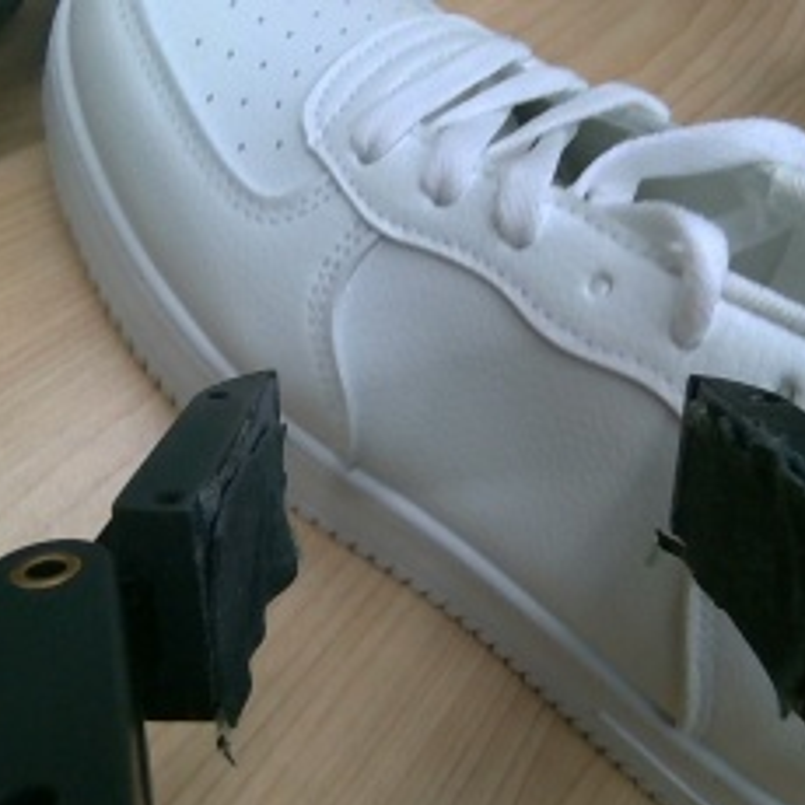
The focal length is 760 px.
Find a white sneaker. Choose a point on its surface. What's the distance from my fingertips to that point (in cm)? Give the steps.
Where the fingertips would meet: at (474, 433), depth ~ 11.2 cm
White sneaker: at (407, 222), depth ~ 13.3 cm
Ahead = object depth - fingertip depth = 13.3 - 11.2 = 2.1 cm
Right of the fingertips ~ -1.0 cm
Down from the fingertips ~ -3.7 cm
Straight-line distance = sqrt(ahead**2 + right**2 + down**2) = sqrt(2.1**2 + (-1.0)**2 + (-3.7)**2) = 4.4 cm
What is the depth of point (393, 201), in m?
0.134
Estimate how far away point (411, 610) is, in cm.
17.7
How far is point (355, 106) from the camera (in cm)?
14.2
